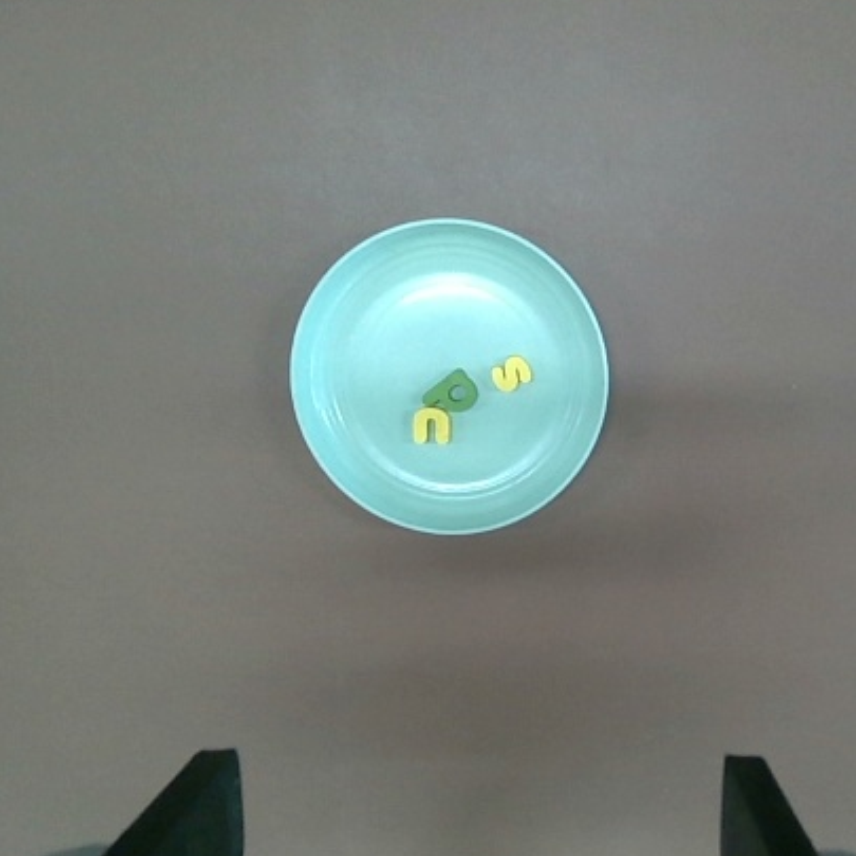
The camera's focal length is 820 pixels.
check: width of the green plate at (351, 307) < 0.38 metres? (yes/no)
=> yes
